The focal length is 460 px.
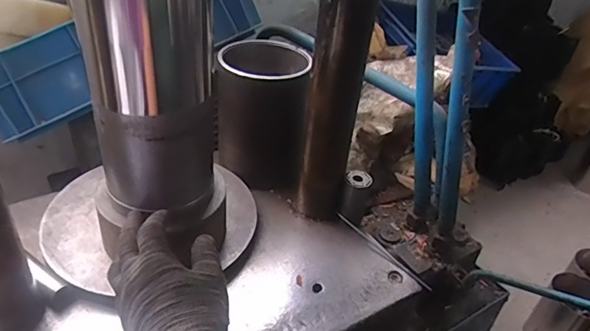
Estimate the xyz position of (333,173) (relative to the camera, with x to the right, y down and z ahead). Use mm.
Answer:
(52, 11, 618)

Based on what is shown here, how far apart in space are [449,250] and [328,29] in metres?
0.419

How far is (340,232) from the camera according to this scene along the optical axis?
2.102 ft

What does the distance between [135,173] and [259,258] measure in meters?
0.196

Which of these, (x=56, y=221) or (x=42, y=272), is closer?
(x=42, y=272)

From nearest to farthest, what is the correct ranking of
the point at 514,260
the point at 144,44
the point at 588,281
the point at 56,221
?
the point at 144,44, the point at 56,221, the point at 588,281, the point at 514,260

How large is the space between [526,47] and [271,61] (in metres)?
1.037

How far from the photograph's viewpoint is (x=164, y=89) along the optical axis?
0.442 metres

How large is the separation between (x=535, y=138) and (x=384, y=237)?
3.455 feet

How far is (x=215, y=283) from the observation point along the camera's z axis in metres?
0.406

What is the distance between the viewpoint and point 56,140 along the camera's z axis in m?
1.014

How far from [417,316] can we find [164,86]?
54.7 centimetres

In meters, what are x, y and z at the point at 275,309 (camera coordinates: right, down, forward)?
(-0.023, 0.164, 0.529)

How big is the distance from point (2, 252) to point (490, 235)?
4.082 ft

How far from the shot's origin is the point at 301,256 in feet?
1.959

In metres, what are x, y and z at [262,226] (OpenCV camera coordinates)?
(-0.044, 0.083, 0.631)

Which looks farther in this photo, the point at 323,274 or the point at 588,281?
the point at 588,281

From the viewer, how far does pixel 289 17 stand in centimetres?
116.2

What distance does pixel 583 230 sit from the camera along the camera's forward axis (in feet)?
4.587

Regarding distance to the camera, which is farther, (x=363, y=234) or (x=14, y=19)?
(x=14, y=19)

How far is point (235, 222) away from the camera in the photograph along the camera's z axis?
1.988 ft

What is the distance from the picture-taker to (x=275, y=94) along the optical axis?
24.32 inches

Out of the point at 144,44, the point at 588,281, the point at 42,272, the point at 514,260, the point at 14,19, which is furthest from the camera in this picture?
the point at 514,260
